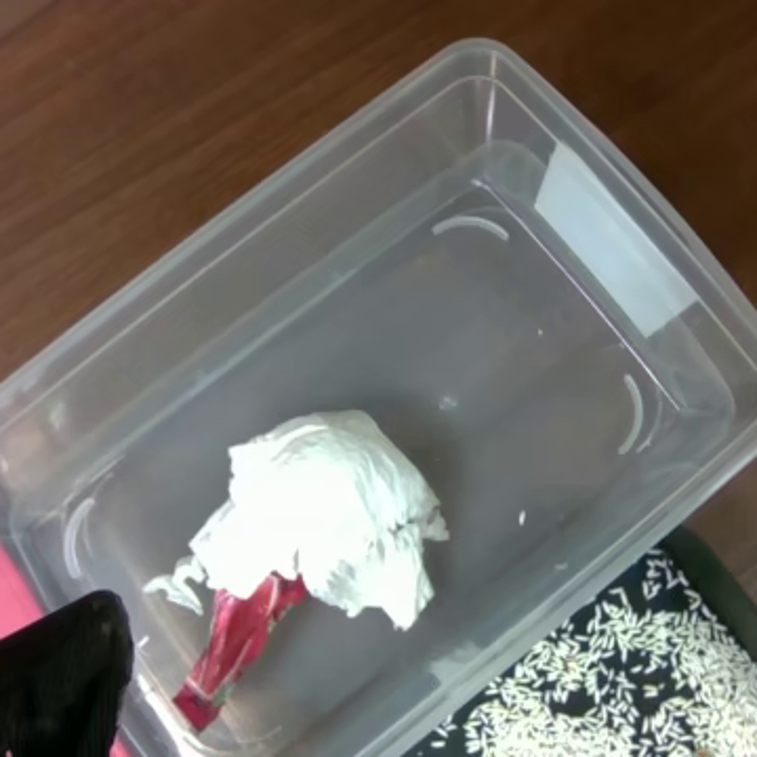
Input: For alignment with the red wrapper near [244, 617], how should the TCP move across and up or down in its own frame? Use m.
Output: Shift 0.094m to the left and 0.150m down.
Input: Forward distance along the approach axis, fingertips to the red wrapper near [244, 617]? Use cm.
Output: 15.7cm from the fingertips.
